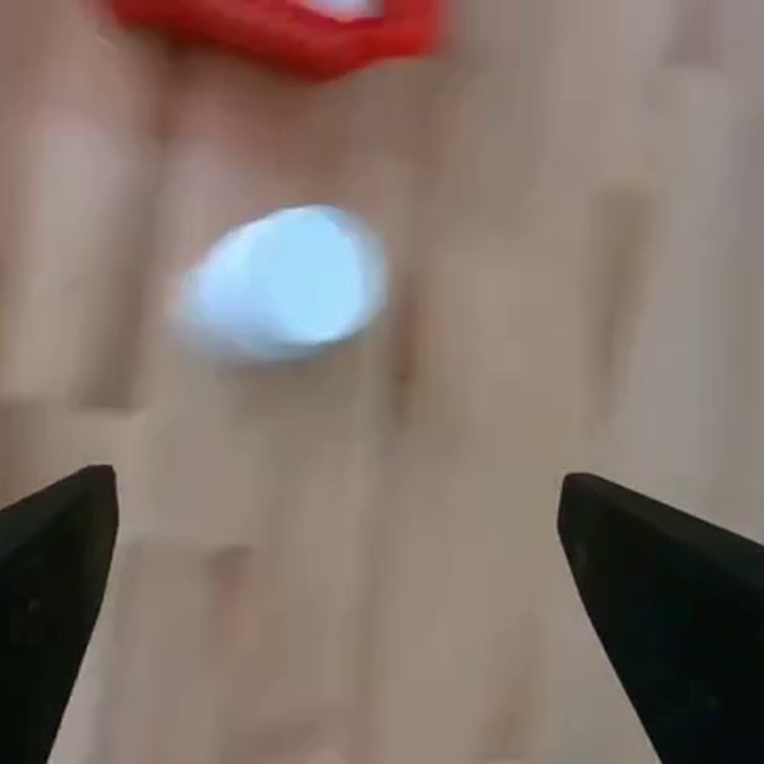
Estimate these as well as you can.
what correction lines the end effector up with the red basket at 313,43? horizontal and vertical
left 0.2 centimetres, up 8.5 centimetres
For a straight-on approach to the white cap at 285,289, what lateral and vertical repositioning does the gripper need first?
left 1.1 centimetres, up 2.0 centimetres
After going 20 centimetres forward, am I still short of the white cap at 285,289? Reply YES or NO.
NO
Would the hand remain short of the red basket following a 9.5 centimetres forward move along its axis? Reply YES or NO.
YES
